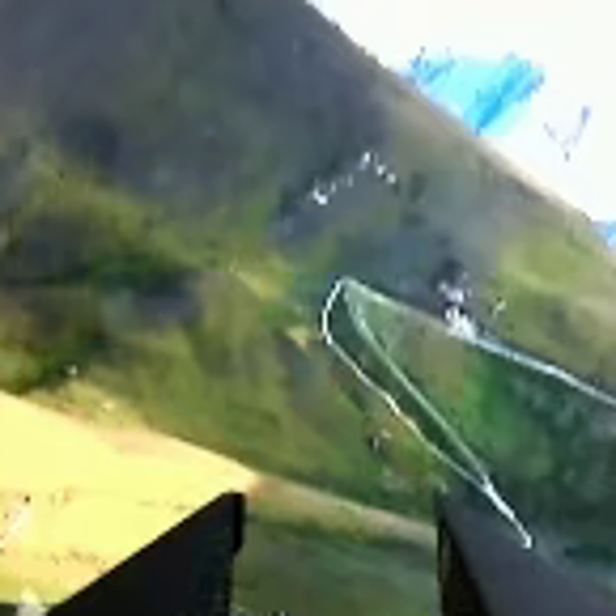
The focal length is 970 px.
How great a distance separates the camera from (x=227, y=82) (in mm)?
557

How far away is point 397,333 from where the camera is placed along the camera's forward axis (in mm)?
517

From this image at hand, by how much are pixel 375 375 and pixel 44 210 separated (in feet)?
0.686

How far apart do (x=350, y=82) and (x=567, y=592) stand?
1.530ft

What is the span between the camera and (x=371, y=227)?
53.6 centimetres

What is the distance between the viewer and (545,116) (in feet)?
1.772

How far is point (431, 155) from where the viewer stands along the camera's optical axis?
0.543m

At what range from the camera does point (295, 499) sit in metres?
0.506

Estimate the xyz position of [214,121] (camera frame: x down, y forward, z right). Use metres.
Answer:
(-0.104, 0.554, -0.052)

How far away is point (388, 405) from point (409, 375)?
0.019 meters

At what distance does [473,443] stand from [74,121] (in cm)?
28.8

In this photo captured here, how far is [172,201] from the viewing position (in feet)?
1.793

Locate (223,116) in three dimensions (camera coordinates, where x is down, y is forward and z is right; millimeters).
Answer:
(-106, 554, -47)

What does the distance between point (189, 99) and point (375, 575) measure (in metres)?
0.281

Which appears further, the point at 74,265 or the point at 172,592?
the point at 74,265

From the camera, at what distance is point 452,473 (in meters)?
0.495

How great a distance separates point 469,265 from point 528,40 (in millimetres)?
132

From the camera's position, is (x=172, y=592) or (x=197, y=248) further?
(x=197, y=248)

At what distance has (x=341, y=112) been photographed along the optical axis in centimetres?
55.3

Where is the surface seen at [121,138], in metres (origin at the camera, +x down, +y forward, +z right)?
(-0.095, 0.558, -0.105)
